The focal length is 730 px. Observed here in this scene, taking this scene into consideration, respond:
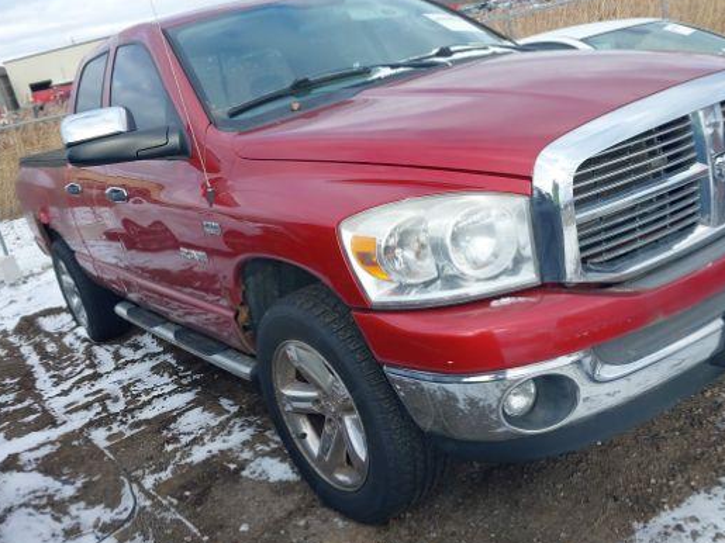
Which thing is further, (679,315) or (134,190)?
(134,190)

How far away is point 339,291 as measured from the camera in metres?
2.19

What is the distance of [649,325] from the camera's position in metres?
2.01

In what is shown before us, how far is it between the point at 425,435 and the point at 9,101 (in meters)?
76.2

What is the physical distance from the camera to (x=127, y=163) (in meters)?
3.50

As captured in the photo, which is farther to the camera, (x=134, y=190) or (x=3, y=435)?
(x=3, y=435)

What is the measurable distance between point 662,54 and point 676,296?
1096mm

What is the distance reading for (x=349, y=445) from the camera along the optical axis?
249 cm

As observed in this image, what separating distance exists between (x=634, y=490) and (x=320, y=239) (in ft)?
4.67

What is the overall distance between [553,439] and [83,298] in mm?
4042

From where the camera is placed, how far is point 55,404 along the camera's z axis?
4.40 m

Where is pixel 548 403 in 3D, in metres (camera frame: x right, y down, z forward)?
(0.52, 0.37, 2.01)

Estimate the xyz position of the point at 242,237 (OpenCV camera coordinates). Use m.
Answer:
(-0.43, -0.12, 2.62)

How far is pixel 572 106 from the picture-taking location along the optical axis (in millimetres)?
2090

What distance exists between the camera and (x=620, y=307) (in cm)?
195

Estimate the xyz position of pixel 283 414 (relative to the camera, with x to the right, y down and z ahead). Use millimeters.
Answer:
(-299, 543, 2767)

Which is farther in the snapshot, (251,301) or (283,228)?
(251,301)

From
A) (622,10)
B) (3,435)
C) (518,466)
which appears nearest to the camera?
(518,466)

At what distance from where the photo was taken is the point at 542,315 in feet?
6.24

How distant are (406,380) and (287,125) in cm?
113

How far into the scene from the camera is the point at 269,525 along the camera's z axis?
2767 millimetres

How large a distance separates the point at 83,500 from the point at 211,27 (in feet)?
7.24

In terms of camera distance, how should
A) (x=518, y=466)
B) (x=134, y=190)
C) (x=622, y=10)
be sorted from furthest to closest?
(x=622, y=10)
(x=134, y=190)
(x=518, y=466)
